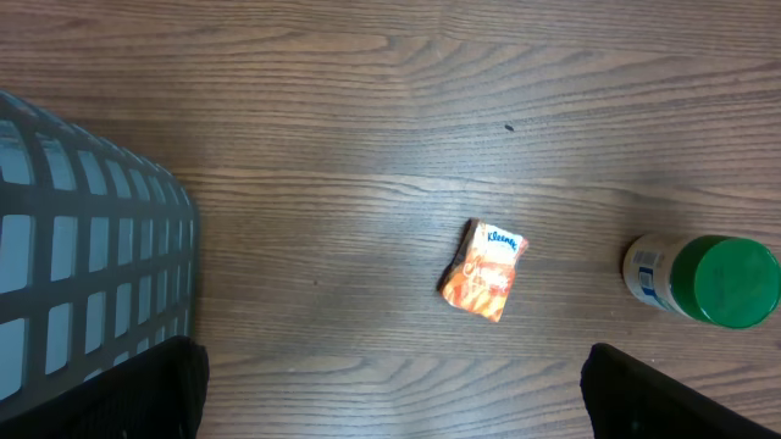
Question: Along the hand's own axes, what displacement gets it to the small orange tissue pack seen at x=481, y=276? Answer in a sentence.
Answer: Move the gripper 7.3 cm to the right, 11.1 cm down and 20.1 cm forward.

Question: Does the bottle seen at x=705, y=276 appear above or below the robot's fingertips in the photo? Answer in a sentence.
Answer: The bottle seen at x=705, y=276 appears above the robot's fingertips in the photo.

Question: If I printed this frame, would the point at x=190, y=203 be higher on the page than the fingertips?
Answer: Yes.

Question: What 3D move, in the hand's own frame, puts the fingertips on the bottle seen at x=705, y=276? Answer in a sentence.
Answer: Measured from the fingertips in gripper coordinates, the bottle seen at x=705, y=276 lies 22.2 cm to the right, 8.5 cm down and 16.1 cm forward.

